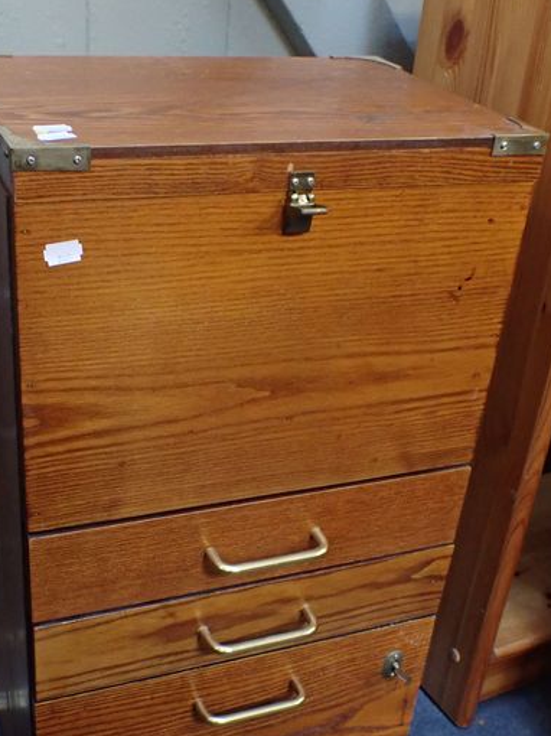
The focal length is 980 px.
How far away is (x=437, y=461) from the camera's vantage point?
3.41 feet

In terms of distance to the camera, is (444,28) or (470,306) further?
(444,28)

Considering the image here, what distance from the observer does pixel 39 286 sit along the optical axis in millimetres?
765

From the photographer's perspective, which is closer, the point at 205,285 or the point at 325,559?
the point at 205,285

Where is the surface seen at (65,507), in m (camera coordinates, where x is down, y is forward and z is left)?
(0.12, 0.87, 0.19)

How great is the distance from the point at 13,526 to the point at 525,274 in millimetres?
671

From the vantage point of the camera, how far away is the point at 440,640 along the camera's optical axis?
4.68 ft

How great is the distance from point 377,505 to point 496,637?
1.68 feet

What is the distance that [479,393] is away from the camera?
102 cm

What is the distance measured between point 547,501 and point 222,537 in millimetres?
937

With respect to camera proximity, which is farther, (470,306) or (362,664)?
(362,664)

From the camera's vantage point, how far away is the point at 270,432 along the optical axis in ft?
3.03

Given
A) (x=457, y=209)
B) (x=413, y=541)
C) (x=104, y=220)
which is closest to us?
(x=104, y=220)

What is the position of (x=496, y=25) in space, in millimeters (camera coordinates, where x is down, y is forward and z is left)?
(-399, 1191, -259)

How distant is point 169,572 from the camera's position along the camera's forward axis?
950 mm

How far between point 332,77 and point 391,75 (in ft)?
0.27

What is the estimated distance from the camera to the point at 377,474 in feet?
3.31

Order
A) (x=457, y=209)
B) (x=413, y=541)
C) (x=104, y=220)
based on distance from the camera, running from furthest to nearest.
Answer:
(x=413, y=541) → (x=457, y=209) → (x=104, y=220)

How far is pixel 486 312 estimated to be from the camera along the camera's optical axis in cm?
97

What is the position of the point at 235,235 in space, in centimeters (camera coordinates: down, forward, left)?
(-11, 82, 3)

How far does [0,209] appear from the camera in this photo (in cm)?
79

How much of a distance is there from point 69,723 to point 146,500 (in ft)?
0.91

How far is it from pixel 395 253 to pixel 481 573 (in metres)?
0.60
